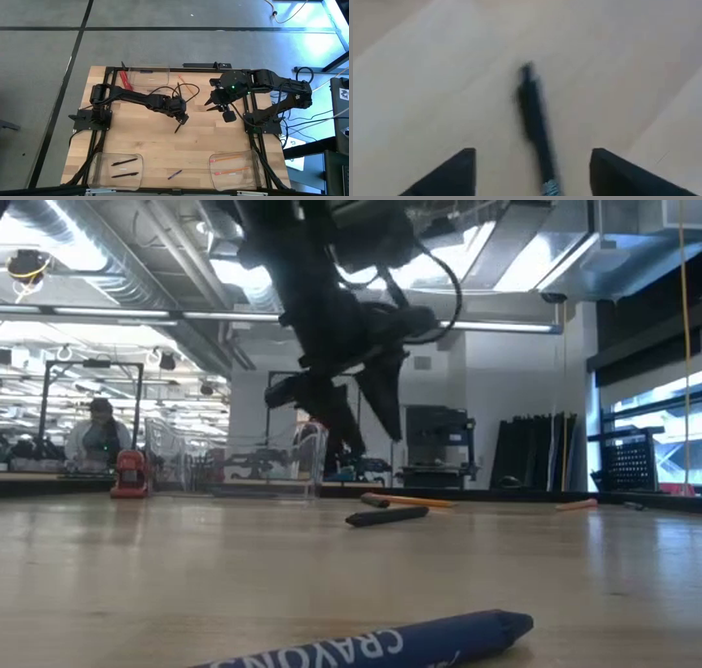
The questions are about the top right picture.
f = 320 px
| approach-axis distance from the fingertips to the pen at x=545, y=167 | 59 mm |
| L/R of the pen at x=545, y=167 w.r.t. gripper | Right |
